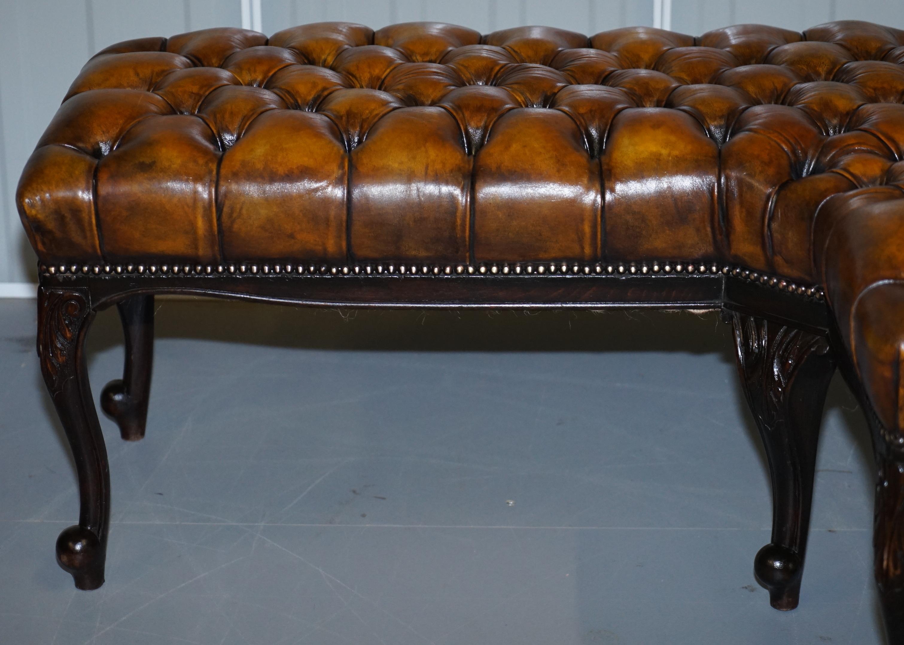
Would the wooden ball foot at x=779, y=575 go between two walls 0.082m apart?
Answer: Yes
Identify the larger of the wooden ball foot at x=779, y=575 and the row of brass studs at x=430, y=272.
Answer: row of brass studs
Distance of the wooden ball foot at x=779, y=575 from the lens, in m?
Answer: 1.25
wondering how long the cabriole leg at x=79, y=431 is
Use m.
Answer: 0.29
